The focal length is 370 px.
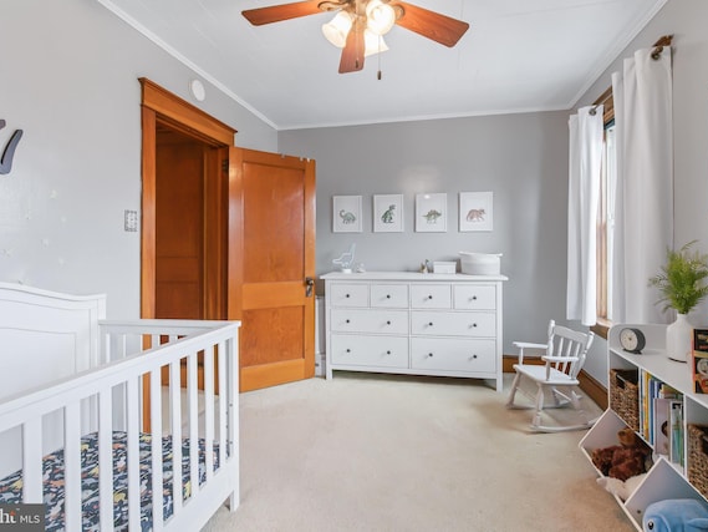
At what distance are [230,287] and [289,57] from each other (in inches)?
68.2

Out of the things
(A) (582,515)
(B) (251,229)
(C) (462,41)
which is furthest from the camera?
(B) (251,229)

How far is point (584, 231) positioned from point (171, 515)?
293 centimetres

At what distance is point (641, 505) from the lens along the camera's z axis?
1.44 metres

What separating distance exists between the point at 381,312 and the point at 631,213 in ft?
6.22

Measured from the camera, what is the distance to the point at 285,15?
1.58 m

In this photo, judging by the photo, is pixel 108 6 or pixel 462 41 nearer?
pixel 108 6

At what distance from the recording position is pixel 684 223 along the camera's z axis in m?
1.76

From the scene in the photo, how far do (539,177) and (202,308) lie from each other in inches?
128

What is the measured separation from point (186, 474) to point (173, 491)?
0.12 m

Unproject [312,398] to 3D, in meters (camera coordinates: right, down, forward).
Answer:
(-0.32, 1.03, 2.93)

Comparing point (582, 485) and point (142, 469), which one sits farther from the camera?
point (582, 485)

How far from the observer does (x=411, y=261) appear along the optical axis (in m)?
3.68

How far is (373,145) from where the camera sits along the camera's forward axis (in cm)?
374

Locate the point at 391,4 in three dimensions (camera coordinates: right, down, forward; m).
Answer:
(0.15, -1.04, 1.48)

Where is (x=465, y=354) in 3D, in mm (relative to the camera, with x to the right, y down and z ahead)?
(926, 728, 3080)

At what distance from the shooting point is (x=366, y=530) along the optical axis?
1.50 m

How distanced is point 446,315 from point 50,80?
2834 millimetres

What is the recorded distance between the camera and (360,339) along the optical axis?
3.29 metres

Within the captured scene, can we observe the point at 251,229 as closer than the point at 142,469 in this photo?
No

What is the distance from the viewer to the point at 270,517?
1578 mm

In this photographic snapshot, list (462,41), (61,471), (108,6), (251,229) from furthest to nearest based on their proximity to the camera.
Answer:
1. (251,229)
2. (462,41)
3. (108,6)
4. (61,471)

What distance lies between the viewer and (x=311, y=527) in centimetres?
152
